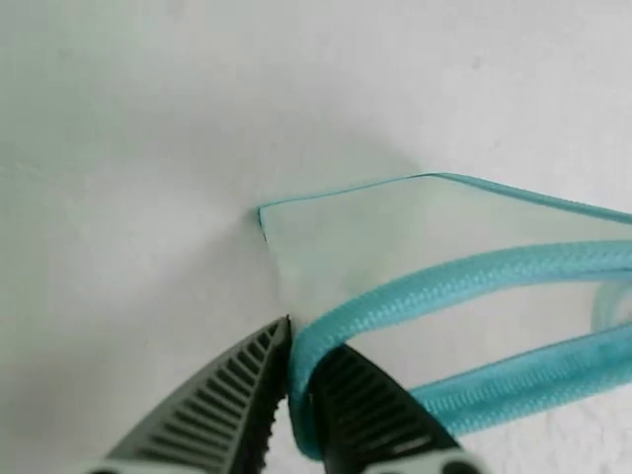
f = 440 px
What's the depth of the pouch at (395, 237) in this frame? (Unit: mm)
267 millimetres or so.
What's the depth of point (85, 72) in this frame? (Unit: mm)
291 millimetres or so.
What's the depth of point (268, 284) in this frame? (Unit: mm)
285 millimetres or so.
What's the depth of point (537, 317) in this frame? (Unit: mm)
302 millimetres or so.
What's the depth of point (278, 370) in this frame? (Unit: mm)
120 millimetres or so.
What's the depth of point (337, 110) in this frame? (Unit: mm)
298 millimetres or so.
